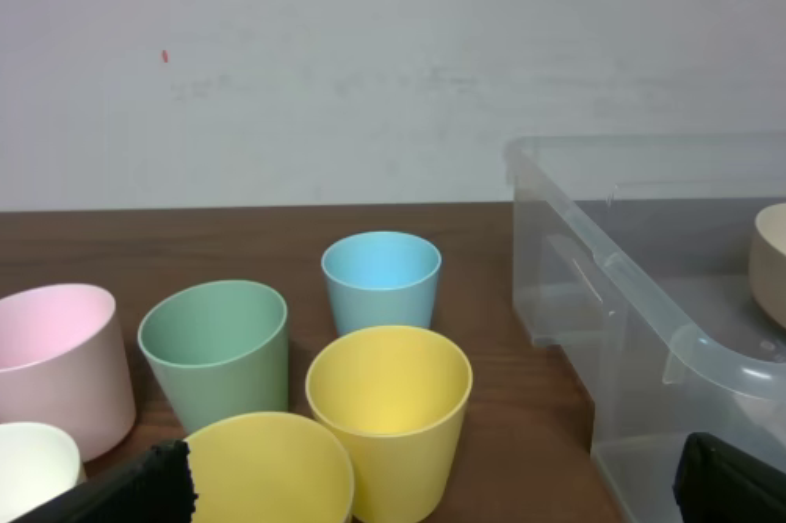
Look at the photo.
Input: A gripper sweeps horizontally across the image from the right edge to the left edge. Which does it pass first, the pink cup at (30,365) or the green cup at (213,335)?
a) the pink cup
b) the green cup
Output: b) the green cup
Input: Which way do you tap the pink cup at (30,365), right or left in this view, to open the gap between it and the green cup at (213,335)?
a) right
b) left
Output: b) left
